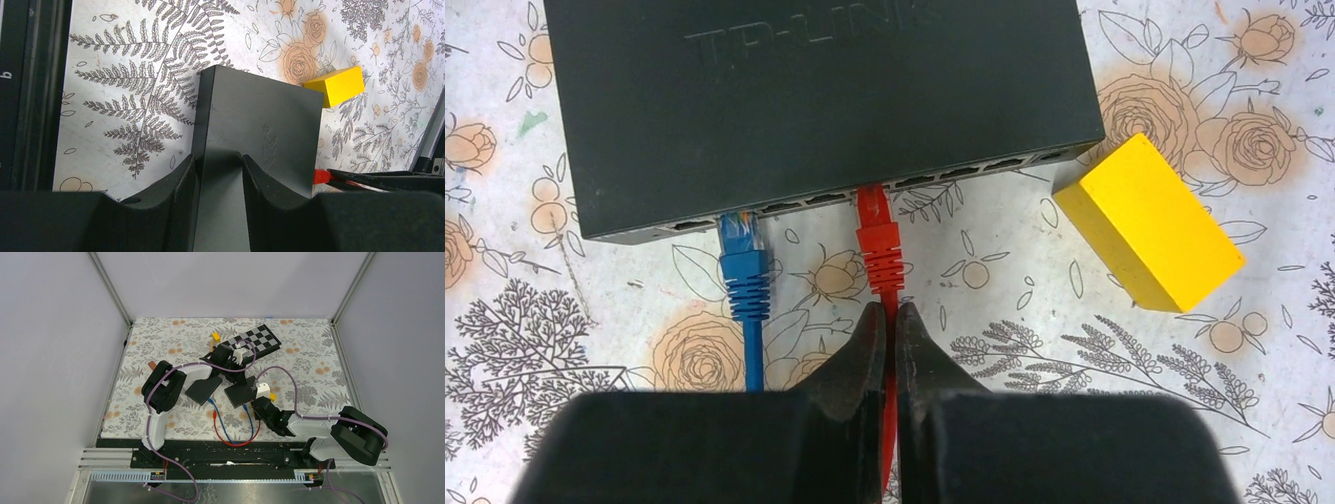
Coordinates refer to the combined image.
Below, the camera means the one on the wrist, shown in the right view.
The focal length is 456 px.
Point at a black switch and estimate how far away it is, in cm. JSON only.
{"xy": [813, 105], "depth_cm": 13.2}
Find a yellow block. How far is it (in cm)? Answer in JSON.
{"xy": [1150, 223], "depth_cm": 13.2}
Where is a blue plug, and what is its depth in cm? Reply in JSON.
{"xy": [742, 263], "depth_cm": 13.8}
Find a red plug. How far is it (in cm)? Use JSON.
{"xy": [876, 226], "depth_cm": 13.7}
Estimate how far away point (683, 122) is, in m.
0.131
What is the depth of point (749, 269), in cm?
13.8
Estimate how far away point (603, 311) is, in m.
0.157
